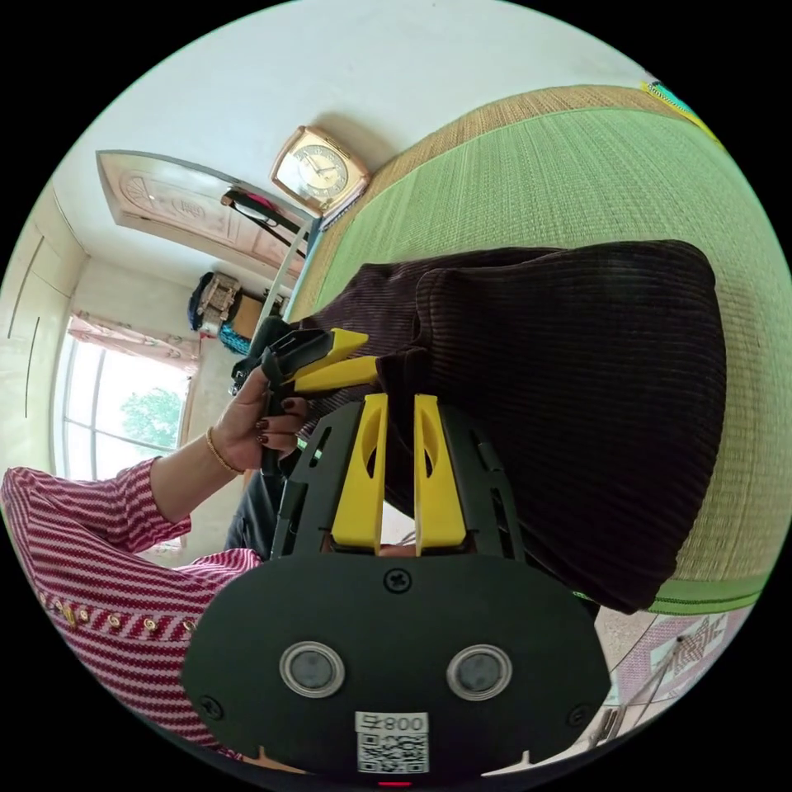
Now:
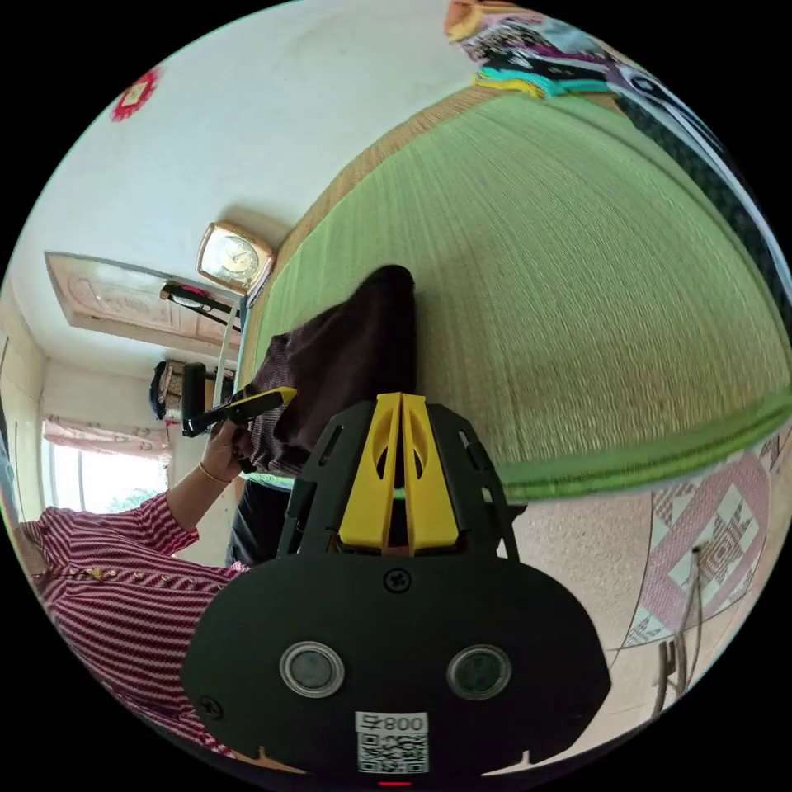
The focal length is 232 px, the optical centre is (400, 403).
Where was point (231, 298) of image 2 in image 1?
[302, 217]
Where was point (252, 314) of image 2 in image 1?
[325, 240]
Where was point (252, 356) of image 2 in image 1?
[317, 287]
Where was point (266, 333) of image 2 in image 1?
[345, 264]
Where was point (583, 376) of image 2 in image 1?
out of view
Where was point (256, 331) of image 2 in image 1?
[328, 259]
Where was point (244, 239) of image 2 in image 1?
[337, 152]
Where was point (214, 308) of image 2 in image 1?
[280, 225]
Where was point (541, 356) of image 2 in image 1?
out of view
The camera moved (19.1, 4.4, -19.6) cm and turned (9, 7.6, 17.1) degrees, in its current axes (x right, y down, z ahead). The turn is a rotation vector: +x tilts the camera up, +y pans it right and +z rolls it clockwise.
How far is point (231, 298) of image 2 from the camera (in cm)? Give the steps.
Match in image 1: (302, 217)
Lens distortion: too large to triangulate
Depth by eye ≈ 131.1 cm
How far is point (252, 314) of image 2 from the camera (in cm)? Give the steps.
Match in image 1: (325, 240)
Lens distortion: too large to triangulate
Depth by eye ≈ 118.7 cm
